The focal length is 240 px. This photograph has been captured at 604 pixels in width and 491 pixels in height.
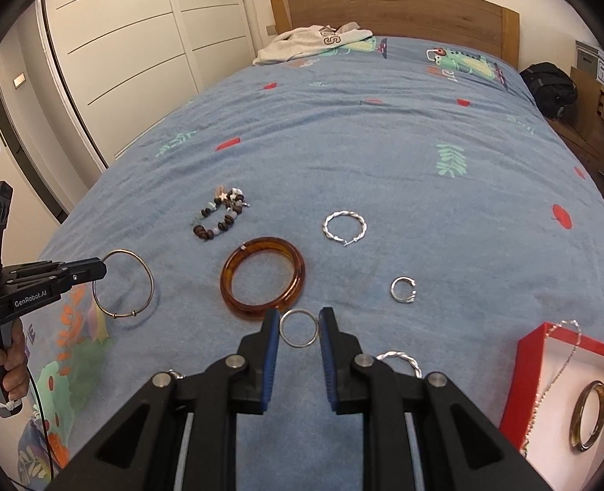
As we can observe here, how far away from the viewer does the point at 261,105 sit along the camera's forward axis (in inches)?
19.11

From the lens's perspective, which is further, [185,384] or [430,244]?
[430,244]

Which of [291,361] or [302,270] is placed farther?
[302,270]

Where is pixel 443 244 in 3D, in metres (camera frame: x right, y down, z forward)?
(0.132, -0.002, 0.200)

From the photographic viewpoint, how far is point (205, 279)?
0.716 feet

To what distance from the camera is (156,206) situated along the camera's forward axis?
1.015 feet

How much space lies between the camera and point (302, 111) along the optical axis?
0.428 m

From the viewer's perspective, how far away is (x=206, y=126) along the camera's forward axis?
0.474m

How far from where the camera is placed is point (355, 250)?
20.9 centimetres

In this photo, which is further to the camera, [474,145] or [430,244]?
[474,145]

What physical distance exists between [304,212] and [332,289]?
0.091 meters

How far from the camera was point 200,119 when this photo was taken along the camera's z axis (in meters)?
0.524

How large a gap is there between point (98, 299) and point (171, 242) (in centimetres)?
13.4

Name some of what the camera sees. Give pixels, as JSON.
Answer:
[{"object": "beaded bracelet", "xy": [219, 214]}, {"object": "amber bangle", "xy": [263, 277]}, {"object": "red jewelry box", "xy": [533, 353]}, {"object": "twisted silver hoop", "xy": [344, 227]}, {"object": "open silver ring", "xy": [403, 290]}, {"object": "small silver ring", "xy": [299, 328]}]

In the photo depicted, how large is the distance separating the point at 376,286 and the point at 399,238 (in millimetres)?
56

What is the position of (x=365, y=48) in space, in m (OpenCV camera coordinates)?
(0.295, -0.906, 0.820)

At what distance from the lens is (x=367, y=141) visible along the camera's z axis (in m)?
0.325

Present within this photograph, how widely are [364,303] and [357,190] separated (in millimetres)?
131
